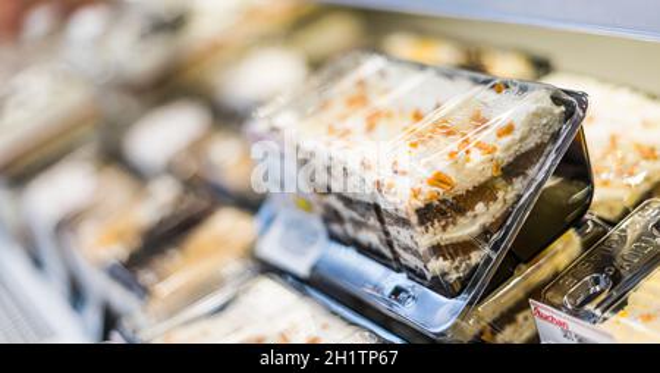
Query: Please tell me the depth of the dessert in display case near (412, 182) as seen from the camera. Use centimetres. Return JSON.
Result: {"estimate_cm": 53.5}
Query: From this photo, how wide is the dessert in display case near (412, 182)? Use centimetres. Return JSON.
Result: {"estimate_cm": 16.2}
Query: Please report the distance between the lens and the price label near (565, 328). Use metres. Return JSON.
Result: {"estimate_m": 0.498}
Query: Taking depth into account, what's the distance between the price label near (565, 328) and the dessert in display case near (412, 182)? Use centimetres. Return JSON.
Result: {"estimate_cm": 10.1}
